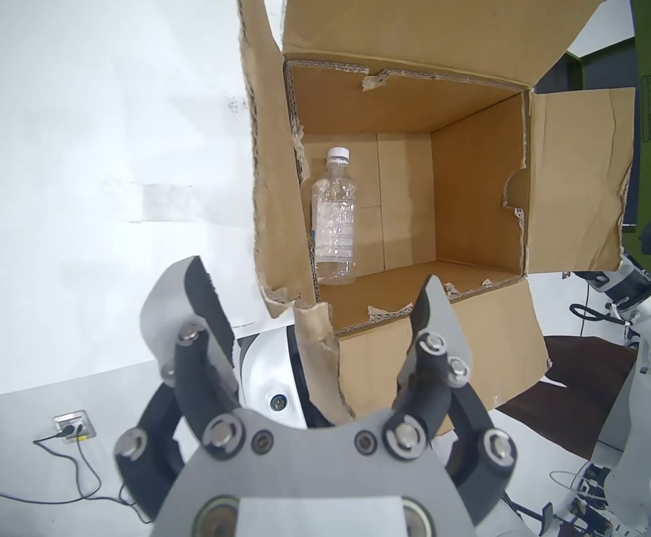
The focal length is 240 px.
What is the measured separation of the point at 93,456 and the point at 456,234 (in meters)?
1.39

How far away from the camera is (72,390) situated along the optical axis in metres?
0.80

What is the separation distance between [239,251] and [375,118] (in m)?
0.26

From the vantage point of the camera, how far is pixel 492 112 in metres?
0.31

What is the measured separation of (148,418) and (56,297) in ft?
1.08

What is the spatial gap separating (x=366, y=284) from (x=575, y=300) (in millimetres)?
2485

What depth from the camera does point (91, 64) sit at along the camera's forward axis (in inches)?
9.69

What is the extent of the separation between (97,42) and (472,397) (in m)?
0.46

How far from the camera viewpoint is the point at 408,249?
0.43 m

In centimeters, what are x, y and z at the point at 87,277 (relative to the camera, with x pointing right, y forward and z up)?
(-28.1, 28.2, -0.8)

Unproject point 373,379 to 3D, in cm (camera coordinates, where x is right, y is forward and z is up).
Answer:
(5.5, 23.7, -10.6)

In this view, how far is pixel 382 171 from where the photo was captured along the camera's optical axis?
38.7 centimetres

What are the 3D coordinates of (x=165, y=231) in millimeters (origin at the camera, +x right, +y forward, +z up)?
(-194, 304, 51)

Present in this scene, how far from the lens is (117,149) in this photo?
0.27 meters

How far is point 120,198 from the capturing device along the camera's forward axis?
28.1 cm

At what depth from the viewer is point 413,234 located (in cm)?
42.6

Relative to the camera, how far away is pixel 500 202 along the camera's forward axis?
32.6 centimetres

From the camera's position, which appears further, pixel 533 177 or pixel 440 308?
pixel 533 177

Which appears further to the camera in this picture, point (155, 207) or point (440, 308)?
point (155, 207)

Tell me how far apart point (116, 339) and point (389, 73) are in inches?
17.09

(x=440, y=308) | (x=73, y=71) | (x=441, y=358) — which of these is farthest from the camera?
(x=73, y=71)

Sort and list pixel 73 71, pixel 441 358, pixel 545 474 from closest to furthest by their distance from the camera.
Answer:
pixel 441 358, pixel 73 71, pixel 545 474

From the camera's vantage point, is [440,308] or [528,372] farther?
[528,372]
